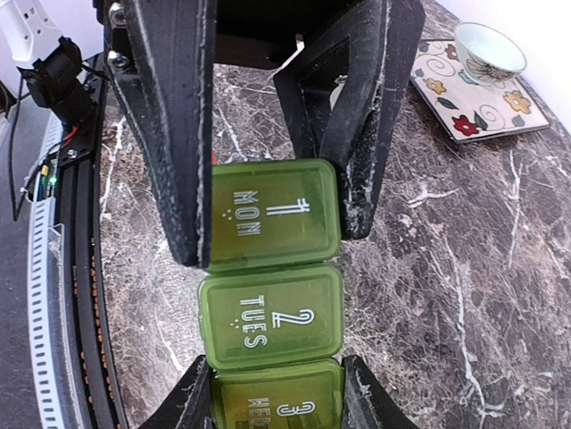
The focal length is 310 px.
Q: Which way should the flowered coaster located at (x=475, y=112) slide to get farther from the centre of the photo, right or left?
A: Right
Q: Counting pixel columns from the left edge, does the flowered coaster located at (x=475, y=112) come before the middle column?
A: No
